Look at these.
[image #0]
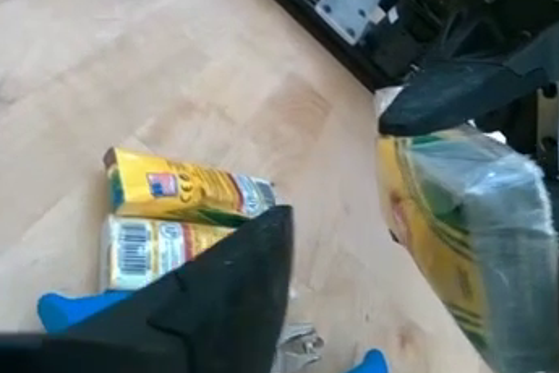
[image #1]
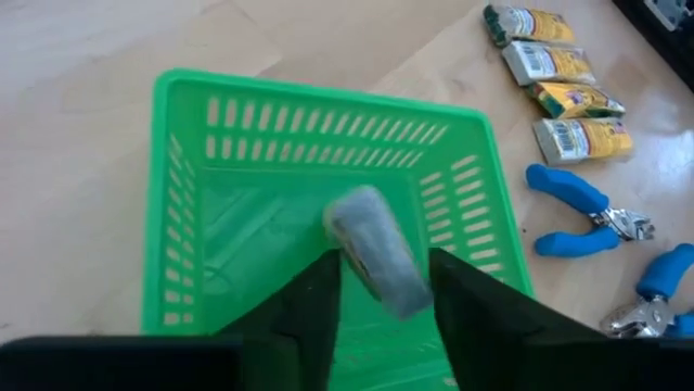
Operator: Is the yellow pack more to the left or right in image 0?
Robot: left
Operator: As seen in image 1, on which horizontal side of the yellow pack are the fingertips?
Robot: left
